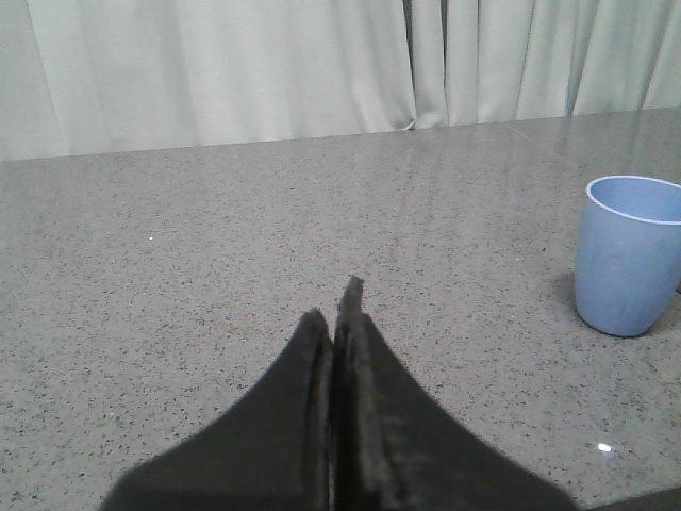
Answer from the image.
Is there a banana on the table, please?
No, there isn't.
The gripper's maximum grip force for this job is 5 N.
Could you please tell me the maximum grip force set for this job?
The maximum grip force for this job is 5 N.
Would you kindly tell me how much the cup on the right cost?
I can't tell the cup's price from a photo.
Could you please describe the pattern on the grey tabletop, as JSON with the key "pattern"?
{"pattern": "speckled"}
Estimate how far from the lens pixel column 348, row 364 is. Report lengths in cm.
9.6 cm
Work out whether pixel column 484, row 167 or the blue cup at column 630, row 256 is the more distant one.
pixel column 484, row 167
Could you figure out which of pixel column 442, row 56 and pixel column 434, row 297 is farther away?
pixel column 442, row 56
